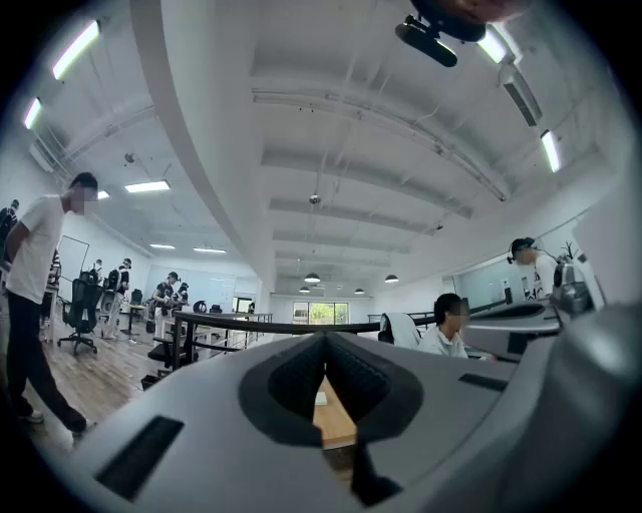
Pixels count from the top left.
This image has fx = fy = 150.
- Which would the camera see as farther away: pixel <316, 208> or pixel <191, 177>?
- pixel <316, 208>
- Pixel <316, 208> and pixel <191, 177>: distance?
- 2.98 m
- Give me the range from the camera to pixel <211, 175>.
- 1.17 m
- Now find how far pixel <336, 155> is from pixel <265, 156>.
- 1.29 m
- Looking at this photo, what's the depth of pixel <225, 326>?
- 1.03 m
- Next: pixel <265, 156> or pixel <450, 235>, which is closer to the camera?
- pixel <265, 156>
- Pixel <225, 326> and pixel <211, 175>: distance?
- 1.37 m
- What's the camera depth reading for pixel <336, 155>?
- 2.40 m
